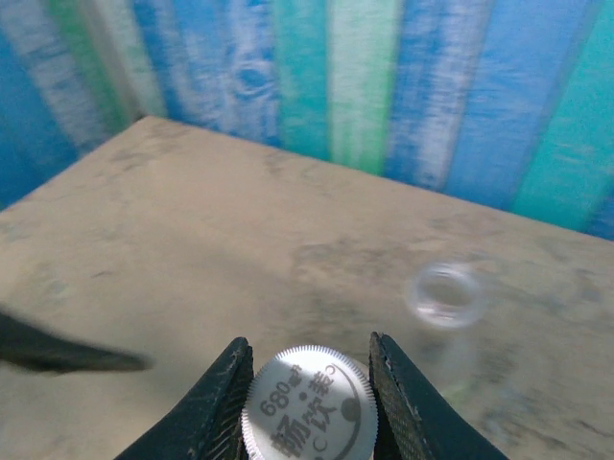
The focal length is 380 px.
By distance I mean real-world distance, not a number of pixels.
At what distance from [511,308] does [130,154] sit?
25.60 inches

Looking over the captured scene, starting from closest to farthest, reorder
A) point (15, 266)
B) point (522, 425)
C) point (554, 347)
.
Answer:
point (522, 425)
point (554, 347)
point (15, 266)

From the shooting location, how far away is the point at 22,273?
50.1 centimetres

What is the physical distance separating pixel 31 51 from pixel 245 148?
38.3cm

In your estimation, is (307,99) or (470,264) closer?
(470,264)

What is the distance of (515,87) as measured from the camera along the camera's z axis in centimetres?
43.2

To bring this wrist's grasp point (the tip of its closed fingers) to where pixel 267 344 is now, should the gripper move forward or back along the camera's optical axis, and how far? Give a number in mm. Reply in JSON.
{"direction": "forward", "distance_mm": 309}

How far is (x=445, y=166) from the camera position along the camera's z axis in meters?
0.542

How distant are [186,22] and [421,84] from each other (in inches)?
15.54

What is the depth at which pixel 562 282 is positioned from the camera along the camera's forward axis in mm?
434

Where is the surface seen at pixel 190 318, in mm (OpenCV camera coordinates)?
(-135, 105, 435)

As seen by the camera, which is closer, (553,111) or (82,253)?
(553,111)

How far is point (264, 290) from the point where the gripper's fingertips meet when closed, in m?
0.366

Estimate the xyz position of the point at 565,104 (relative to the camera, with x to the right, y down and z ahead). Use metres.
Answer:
(0.290, -0.138, 0.418)

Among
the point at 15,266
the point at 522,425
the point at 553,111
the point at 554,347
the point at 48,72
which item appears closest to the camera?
the point at 522,425

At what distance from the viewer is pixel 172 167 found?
64.5cm

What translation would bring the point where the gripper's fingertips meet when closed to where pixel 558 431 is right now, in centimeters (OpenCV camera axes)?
(22.1, 14.8, 23.3)

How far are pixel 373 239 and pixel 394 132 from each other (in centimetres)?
16.6

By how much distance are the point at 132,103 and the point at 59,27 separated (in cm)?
18.6

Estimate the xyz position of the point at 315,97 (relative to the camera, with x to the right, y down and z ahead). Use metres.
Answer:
(0.012, -0.201, 0.578)

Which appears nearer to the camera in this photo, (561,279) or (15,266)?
(561,279)

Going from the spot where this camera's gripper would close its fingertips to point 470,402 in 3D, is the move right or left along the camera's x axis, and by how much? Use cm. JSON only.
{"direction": "right", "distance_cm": 15.3}

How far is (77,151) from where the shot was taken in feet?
2.431

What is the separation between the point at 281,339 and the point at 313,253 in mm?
125

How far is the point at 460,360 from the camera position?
1.244 feet

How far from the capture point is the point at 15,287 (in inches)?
19.07

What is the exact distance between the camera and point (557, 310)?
16.13 inches
